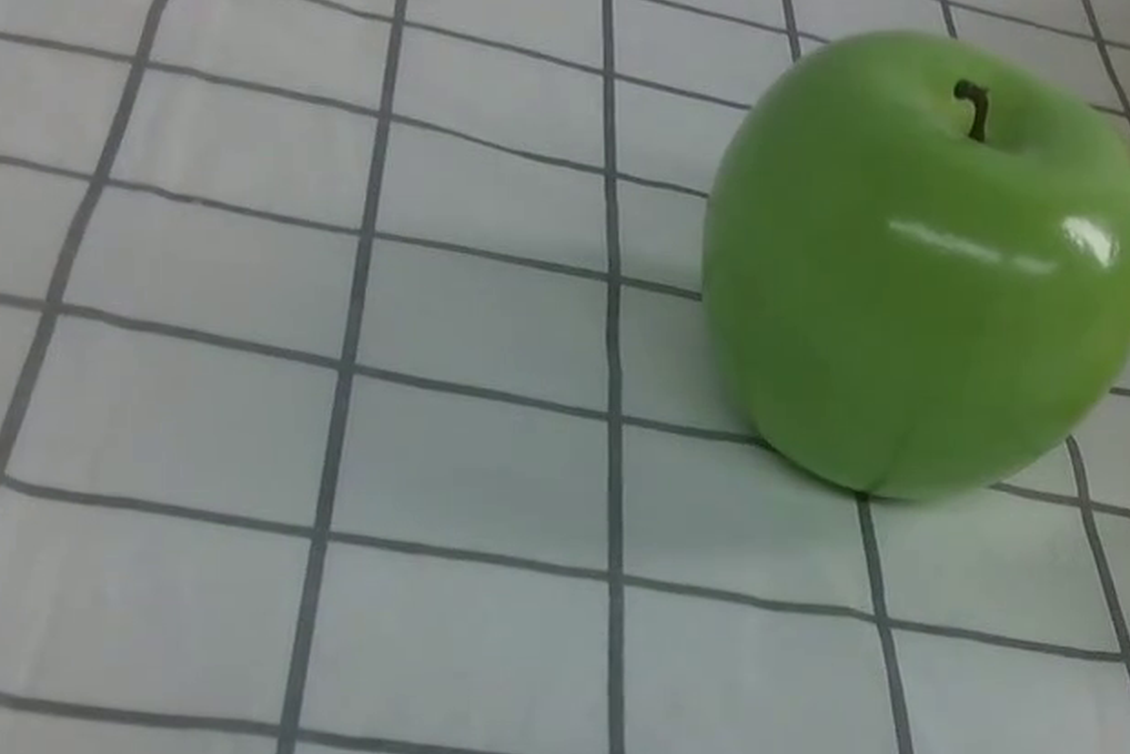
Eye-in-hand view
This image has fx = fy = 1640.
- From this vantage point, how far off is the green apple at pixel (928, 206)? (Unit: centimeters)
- 26.3 centimeters
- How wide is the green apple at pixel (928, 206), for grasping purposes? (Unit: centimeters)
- 7.7 centimeters
